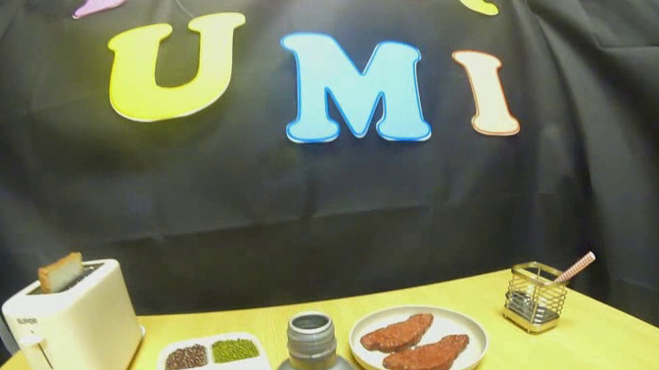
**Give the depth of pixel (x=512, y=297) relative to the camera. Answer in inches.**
Estimated at 17.1 inches.

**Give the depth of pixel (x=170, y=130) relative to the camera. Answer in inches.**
Estimated at 21.9 inches.

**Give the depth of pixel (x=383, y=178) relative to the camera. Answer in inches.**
Estimated at 26.1 inches.

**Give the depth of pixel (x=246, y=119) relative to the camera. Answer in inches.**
Estimated at 23.5 inches.

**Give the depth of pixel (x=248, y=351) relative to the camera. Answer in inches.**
Estimated at 13.8 inches.

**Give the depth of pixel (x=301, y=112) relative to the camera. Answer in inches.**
Estimated at 24.6 inches.

